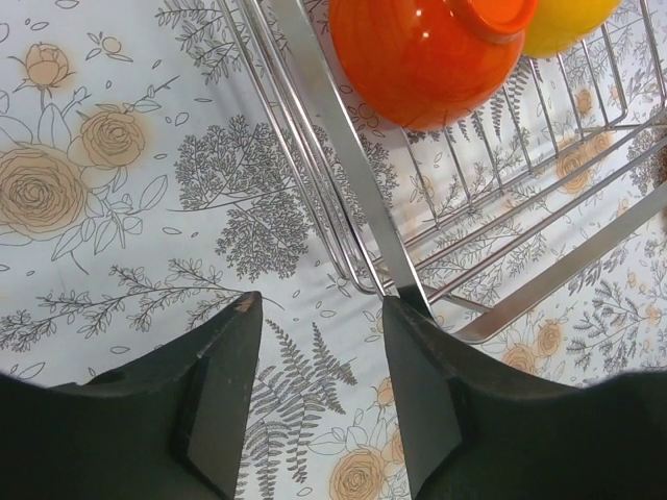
is the gripper right of the orange bowl located at 424,61? Return a boolean.
false
Thinking about the orange bowl located at 424,61, would the rack located at 513,160 need to go farther away from the camera or closer to the camera to end up in the same spot?
closer
To head to the rack located at 513,160, should the orange bowl located at 424,61 move down or up in the image?
down
